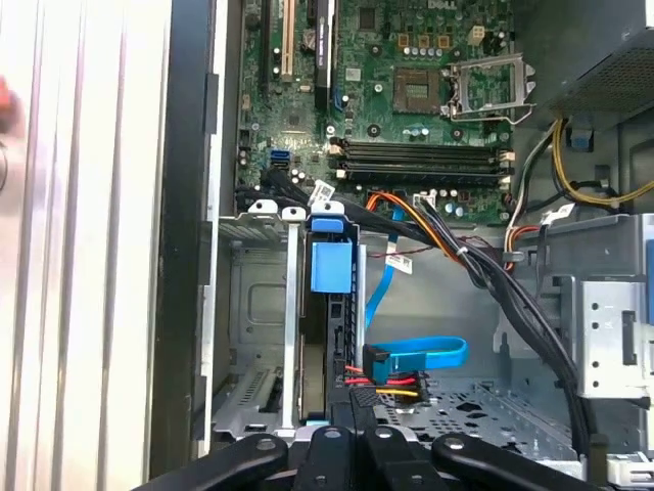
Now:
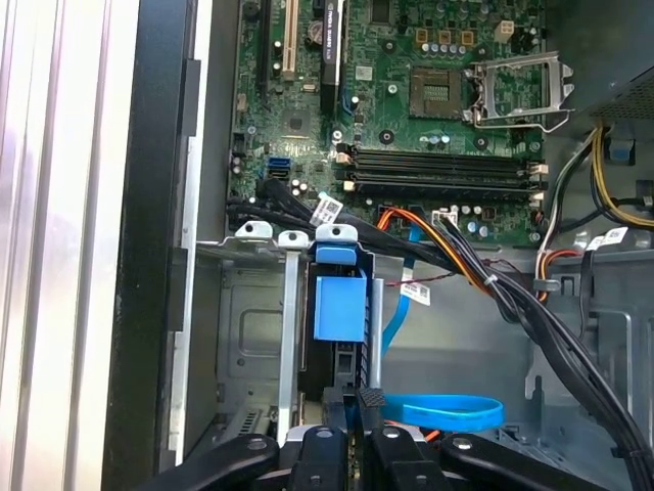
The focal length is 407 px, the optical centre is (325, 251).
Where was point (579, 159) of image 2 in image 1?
[543, 147]
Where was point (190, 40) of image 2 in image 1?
[210, 58]
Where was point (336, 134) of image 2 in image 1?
[329, 129]
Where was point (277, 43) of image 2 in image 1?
[276, 50]
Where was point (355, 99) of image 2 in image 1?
[345, 98]
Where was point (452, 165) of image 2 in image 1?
[431, 154]
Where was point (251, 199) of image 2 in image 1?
[257, 187]
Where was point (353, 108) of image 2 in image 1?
[343, 106]
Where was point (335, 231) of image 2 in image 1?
[327, 207]
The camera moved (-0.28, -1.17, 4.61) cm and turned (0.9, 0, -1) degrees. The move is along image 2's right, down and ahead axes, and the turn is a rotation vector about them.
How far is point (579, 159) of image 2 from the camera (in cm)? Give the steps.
Same point in image 1: (543, 147)
Lens distortion: small
Corrected for the turn = (543, 147) rotated by (-0.9, 0, 1) degrees = (544, 158)
Disparity in x = 544 − 579 = -35 px
Pixels from centre = 544 − 325 = 219 px
Depth = (focal length × move right − pixels from centre × move ahead) / disparity = (407 × (-0.28) − 219 × 4.61) / (-35) = (-113.96 − 1009.59) / (-35) = -1123.55 / (-35) = 32.1 cm
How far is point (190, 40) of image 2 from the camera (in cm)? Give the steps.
Same point in image 1: (210, 58)
Lens distortion: small
Corrected for the turn = (210, 58) rotated by (-0.9, 0, 1) degrees = (214, 64)
Disparity in x = 214 − 190 = 24 px
Pixels from centre = 214 − 325 = -111 px
Depth = (focal length × move right − pixels from centre × move ahead) / disparity = (407 × (-0.28) − (-111) × 4.61) / 24 = (-113.96 − (-511.71)) / 24 = 397.75 / 24 = 16.6 cm
